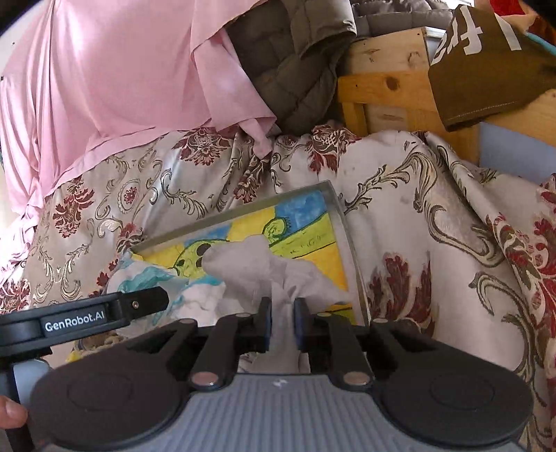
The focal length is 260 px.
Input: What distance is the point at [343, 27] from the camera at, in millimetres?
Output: 292 mm.
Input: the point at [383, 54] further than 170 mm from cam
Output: Yep.
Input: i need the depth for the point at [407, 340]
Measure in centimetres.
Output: 7.3 cm.
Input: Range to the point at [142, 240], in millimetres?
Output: 408 mm.
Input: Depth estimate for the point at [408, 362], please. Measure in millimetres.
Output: 58 mm.
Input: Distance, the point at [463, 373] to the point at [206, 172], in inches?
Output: 18.8 in.
